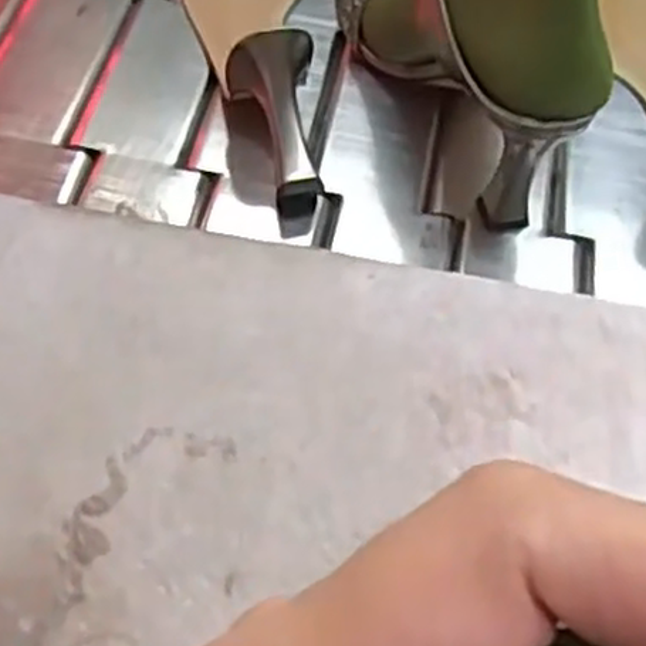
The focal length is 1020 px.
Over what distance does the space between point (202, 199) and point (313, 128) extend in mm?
80

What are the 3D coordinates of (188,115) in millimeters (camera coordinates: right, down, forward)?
(-74, -113, 546)

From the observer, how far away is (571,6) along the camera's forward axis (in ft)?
1.34

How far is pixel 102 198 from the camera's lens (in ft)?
1.66

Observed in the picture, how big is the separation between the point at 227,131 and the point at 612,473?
27.3 cm

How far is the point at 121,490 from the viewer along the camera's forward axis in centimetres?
37.0

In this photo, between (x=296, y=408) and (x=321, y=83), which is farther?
(x=321, y=83)

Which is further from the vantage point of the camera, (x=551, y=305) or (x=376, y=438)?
(x=551, y=305)

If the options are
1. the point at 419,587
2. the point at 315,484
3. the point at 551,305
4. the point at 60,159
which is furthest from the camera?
the point at 60,159

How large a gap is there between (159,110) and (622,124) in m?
0.26

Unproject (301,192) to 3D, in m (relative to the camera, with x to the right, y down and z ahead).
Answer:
(-0.011, -0.066, 0.506)

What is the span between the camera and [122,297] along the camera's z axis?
0.41 m

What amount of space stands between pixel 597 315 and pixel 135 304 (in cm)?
19.0

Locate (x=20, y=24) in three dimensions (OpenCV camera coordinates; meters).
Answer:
(-0.176, -0.173, 0.572)

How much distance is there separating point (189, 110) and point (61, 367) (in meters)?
0.21

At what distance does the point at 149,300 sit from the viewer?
1.354 ft

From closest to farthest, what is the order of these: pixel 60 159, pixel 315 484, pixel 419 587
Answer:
pixel 419 587
pixel 315 484
pixel 60 159

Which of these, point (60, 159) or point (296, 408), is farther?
point (60, 159)

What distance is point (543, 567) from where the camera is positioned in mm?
119

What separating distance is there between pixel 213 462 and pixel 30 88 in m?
0.27

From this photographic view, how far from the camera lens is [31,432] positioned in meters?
0.38

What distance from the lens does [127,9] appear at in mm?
586

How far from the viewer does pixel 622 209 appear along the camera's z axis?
1.725 ft
